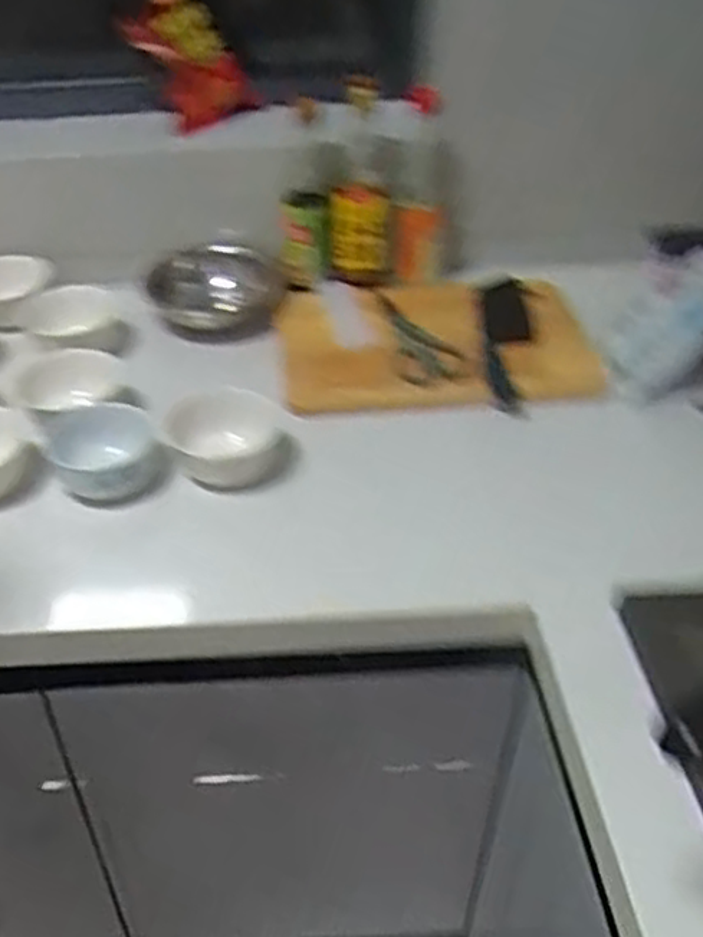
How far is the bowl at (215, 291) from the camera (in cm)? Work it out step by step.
Opposite edges: (144, 290), (286, 290)
Physical size: about 17.5 cm
Size in the image = 286 - 144 = 142 px
Focal length: about 890 px
Depth = focal length * physical size / size in the image = 890 * 17.5 / 142 = 109.7 cm
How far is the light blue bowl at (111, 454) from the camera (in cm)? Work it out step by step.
Opposite edges: (44, 454), (165, 454)
Physical size: about 11.9 cm
Size in the image = 165 - 44 = 121 px
Depth = focal length * physical size / size in the image = 890 * 11.9 / 121 = 87.5 cm
